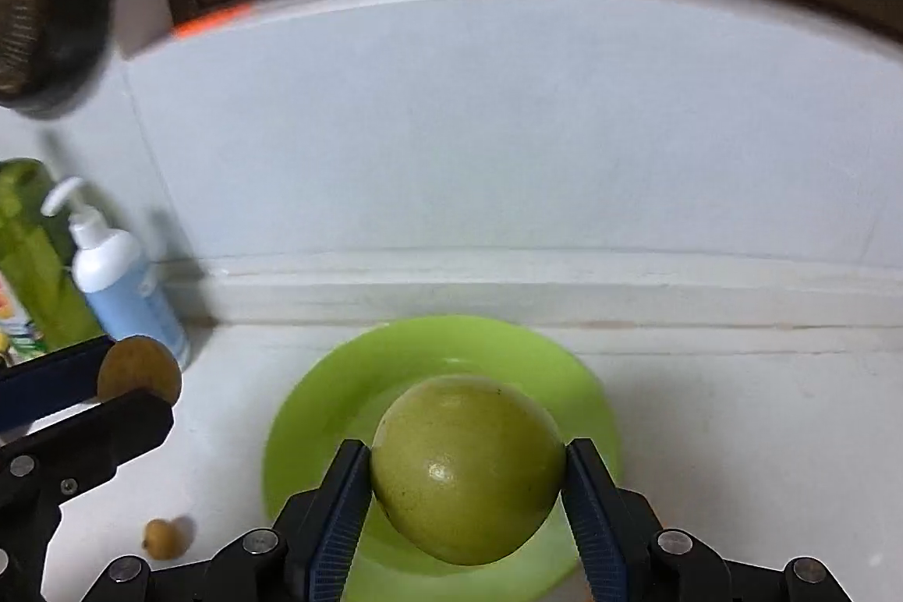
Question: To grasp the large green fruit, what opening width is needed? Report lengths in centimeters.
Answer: 4.7 cm

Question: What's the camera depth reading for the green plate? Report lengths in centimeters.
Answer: 31.7 cm

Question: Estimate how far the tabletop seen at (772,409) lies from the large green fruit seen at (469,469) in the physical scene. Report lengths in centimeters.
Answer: 30.7 cm

